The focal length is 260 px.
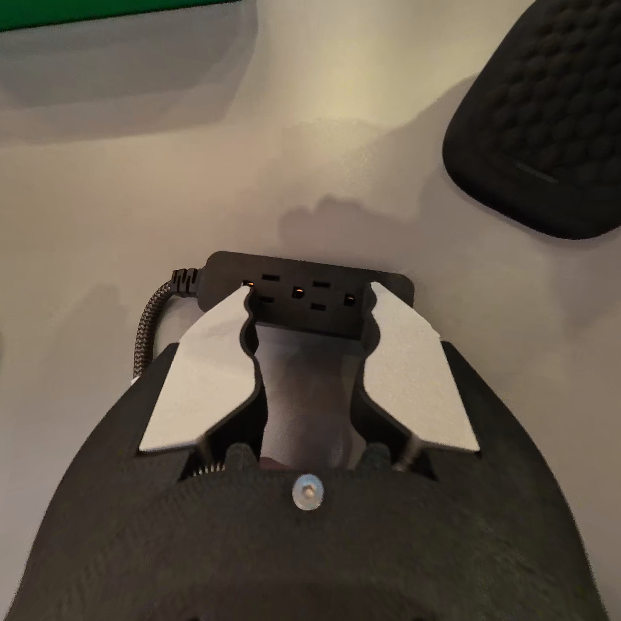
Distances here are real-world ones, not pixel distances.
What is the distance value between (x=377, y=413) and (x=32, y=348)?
0.737 feet

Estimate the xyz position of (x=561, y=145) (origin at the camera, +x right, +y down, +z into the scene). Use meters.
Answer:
(0.153, -0.100, 0.158)

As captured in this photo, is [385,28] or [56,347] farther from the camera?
[385,28]

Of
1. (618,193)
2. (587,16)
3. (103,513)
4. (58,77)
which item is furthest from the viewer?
(58,77)

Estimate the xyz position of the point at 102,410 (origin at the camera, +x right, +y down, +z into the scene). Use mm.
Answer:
(-128, 61, 161)

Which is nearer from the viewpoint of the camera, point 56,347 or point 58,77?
point 56,347

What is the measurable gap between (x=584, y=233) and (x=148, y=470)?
0.242 meters

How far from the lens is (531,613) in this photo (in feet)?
0.120

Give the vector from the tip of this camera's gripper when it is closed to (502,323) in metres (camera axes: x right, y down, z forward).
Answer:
(0.117, 0.019, 0.016)

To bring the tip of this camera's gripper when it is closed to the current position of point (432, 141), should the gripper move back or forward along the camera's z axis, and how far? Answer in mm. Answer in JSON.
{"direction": "forward", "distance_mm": 44}

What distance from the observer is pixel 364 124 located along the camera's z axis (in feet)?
0.630

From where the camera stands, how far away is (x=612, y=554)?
0.435 ft

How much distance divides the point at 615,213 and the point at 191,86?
30.4cm

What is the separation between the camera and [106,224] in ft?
0.611

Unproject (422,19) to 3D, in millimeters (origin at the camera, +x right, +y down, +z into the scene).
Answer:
(90, -231, 207)

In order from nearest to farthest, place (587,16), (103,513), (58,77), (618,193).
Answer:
(103,513), (618,193), (587,16), (58,77)

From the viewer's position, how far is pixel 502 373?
153 millimetres

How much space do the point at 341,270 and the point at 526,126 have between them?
15.1 centimetres

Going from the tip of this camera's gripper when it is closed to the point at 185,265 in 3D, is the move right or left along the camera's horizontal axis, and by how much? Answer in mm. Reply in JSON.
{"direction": "left", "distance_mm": 85}

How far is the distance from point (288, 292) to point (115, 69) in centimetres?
24.9

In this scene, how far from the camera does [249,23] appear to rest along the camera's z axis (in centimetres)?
21.6

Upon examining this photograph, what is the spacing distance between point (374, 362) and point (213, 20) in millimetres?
311

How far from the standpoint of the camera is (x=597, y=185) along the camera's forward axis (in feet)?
0.503

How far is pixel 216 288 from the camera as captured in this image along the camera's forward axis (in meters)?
0.148

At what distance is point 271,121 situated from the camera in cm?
19.6

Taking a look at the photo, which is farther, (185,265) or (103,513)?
(185,265)

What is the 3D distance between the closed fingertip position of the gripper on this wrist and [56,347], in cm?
17.2
